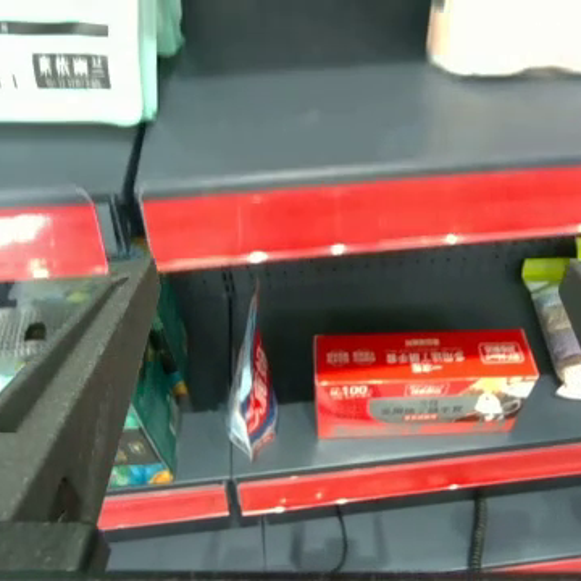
Q: From end to end, how long is the red box at (422, 386)? [millimeters]
A: 240 mm
Q: Depth estimate for the red box at (422, 386), please. [millimeters]
A: 567 mm
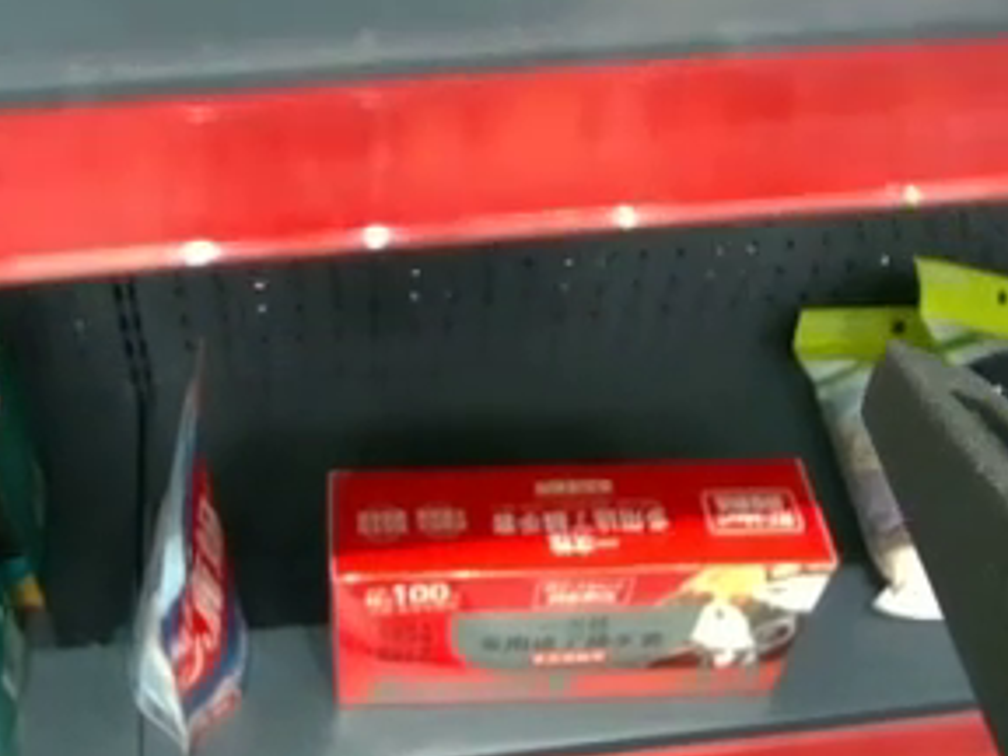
Q: Depth estimate for the red box at (586, 579), please. [millimeters]
A: 540 mm
